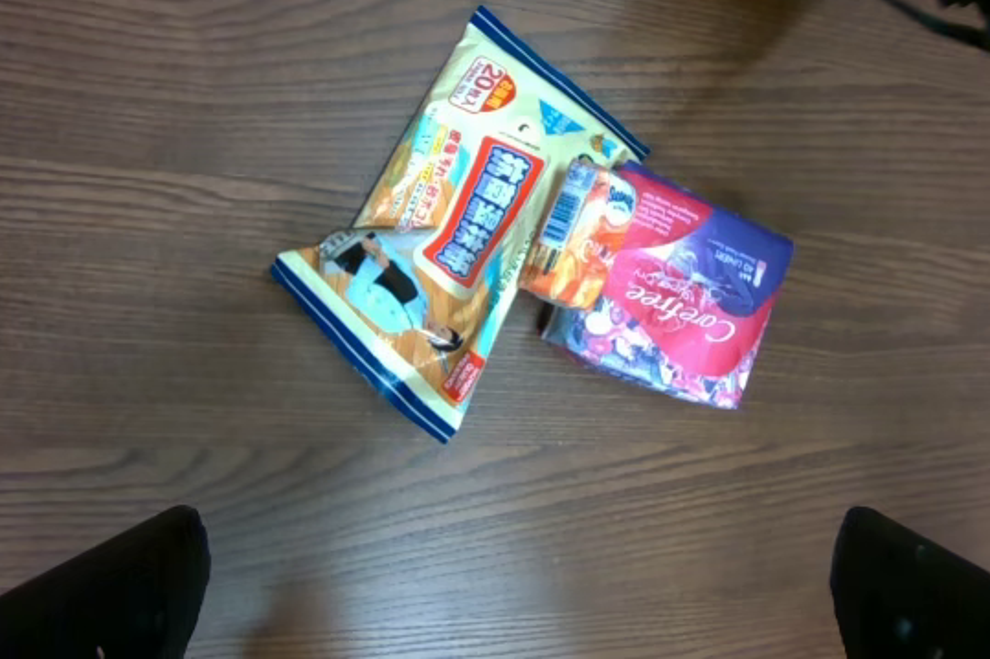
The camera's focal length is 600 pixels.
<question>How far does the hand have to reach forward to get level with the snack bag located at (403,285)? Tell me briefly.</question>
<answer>24.0 centimeters or so.</answer>
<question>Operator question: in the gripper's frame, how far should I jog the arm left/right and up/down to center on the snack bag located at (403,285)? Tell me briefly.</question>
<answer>Move 5.9 centimeters left and 5.3 centimeters down.</answer>
